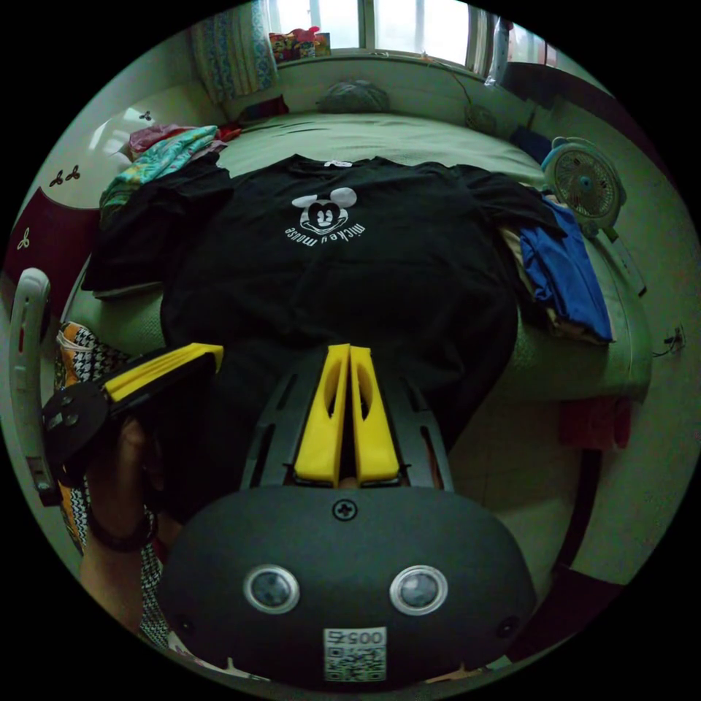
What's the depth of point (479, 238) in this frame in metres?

approx. 0.248m

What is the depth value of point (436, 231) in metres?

approx. 0.256m

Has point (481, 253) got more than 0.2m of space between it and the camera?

yes

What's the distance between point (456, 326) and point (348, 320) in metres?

approx. 0.124m

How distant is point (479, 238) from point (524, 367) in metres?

approx. 0.202m

